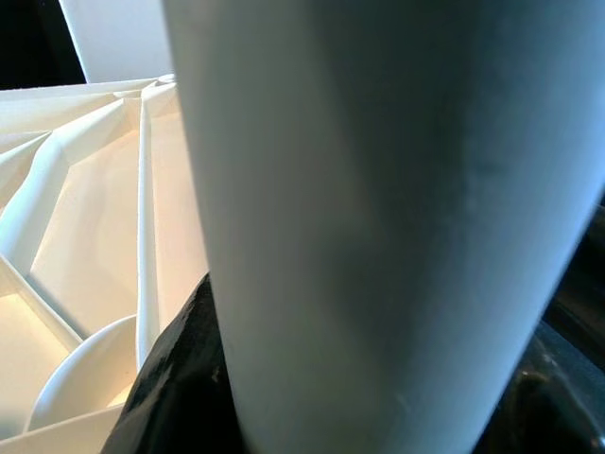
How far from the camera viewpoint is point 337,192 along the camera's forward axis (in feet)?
0.153

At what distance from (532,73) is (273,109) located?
30 millimetres

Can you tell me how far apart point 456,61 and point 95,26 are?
0.603 metres

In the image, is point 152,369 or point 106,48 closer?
point 152,369

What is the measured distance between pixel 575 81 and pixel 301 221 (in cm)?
3.5

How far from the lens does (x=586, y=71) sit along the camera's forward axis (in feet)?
0.138

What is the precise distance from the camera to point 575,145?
0.155ft

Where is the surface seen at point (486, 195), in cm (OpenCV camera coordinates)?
(2.2, -0.4, 4.6)

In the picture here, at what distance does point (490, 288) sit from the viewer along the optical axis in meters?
0.052

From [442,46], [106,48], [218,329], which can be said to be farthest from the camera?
[106,48]

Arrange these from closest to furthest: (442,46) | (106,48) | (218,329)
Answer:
(442,46)
(218,329)
(106,48)

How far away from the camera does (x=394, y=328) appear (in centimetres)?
5.1

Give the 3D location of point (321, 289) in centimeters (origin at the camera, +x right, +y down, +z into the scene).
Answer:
(0.2, 0.9, 5.0)

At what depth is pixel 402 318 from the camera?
50mm

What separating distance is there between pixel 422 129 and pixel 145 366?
0.055m

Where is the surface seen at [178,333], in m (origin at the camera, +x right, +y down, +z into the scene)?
(-0.021, 0.018, 0.063)

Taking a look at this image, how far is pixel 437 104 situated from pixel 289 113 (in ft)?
0.057

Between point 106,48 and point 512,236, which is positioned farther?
point 106,48

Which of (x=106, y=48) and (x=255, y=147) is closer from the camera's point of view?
(x=255, y=147)

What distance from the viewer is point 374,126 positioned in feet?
0.144

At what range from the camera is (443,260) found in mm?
48

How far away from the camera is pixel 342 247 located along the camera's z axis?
0.157 ft

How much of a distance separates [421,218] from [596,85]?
0.025 meters
